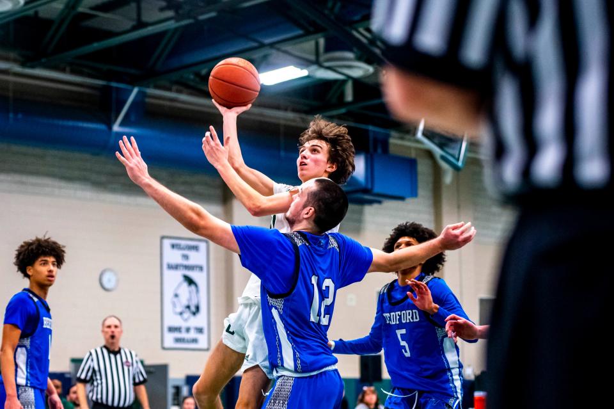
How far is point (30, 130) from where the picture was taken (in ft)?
47.6

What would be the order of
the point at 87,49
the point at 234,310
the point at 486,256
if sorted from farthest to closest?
1. the point at 486,256
2. the point at 234,310
3. the point at 87,49

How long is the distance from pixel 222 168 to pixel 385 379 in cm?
1510

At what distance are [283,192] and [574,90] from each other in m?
4.36

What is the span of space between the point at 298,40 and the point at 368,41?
4.20 ft

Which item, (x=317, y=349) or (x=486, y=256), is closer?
(x=317, y=349)

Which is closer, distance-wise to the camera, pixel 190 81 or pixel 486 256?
pixel 190 81

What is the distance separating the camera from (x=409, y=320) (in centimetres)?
649

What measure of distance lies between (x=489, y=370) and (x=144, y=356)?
50.0ft

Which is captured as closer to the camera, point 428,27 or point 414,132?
point 428,27

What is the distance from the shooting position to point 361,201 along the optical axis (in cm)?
1950

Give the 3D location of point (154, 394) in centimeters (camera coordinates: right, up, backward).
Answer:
(-244, -304, -1484)

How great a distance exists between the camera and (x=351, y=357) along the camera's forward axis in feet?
63.6

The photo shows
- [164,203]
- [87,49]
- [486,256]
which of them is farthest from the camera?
[486,256]

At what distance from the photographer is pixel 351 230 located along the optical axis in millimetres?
19578

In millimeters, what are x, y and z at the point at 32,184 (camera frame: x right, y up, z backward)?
(-4656, 337, -15734)

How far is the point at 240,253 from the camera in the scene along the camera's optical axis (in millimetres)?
4727

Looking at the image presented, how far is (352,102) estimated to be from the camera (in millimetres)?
17828

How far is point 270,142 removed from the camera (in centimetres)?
1750

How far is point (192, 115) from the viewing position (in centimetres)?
1781

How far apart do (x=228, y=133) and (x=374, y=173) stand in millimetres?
12381

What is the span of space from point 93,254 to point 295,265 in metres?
11.9

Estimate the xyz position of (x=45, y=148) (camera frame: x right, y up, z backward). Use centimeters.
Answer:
(-441, 94, -1558)
